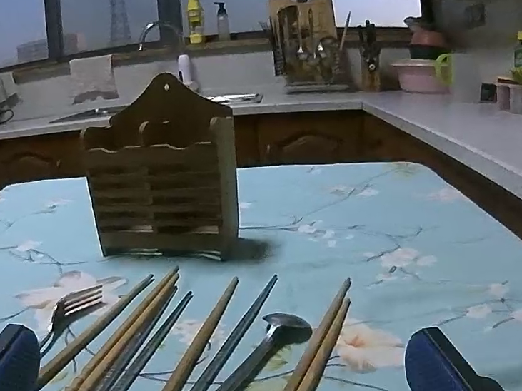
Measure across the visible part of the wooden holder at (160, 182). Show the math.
Physical size ≈ 19.5 cm
Edge pixels: (157, 75), (162, 255)
Size in the image = √((162 - 157)² + (255 - 75)²) = 180 px
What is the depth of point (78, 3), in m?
2.112
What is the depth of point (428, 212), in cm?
49.7
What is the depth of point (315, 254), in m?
0.424
